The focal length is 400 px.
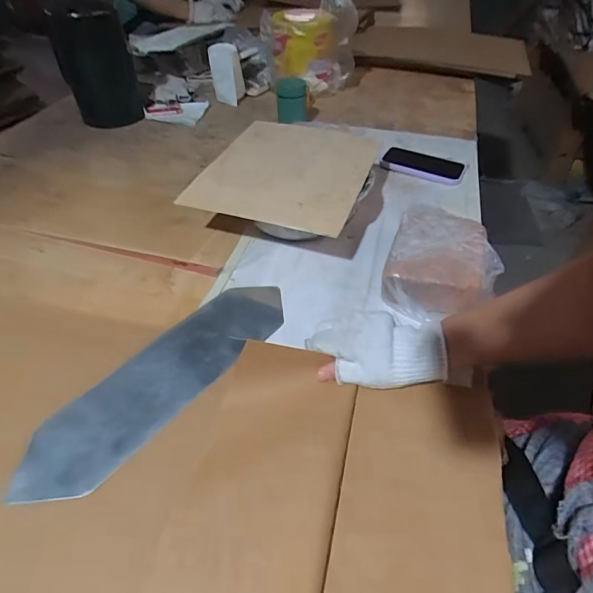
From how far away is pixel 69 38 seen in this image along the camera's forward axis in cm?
85.9

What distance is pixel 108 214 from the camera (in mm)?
699

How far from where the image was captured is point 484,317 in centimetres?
39.3

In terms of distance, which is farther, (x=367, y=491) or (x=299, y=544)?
(x=367, y=491)

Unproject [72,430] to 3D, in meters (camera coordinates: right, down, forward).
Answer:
(-0.224, 0.134, 0.402)

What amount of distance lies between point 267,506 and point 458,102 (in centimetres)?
99.8

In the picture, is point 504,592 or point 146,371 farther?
point 146,371

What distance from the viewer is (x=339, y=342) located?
41.4 cm

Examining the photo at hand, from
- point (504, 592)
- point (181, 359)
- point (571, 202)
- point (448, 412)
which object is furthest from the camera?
point (571, 202)

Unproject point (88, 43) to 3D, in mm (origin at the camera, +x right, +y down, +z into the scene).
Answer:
(-445, -542, 859)

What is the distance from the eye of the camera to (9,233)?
662 mm

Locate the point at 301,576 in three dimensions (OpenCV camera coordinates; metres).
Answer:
(0.004, 0.215, 0.307)

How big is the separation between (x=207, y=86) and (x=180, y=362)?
3.280 ft

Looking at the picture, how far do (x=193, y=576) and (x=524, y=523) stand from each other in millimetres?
265

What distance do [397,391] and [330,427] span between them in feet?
0.270

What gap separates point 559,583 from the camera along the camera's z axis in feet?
0.917

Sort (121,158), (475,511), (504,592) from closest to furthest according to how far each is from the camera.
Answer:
(504,592)
(475,511)
(121,158)

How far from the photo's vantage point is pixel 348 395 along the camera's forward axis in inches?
16.61

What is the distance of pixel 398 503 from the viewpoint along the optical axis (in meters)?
0.350

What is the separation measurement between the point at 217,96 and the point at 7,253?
2.421ft

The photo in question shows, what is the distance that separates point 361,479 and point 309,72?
37.49 inches

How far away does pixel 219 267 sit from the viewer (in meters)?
0.590

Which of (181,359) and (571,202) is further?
(571,202)
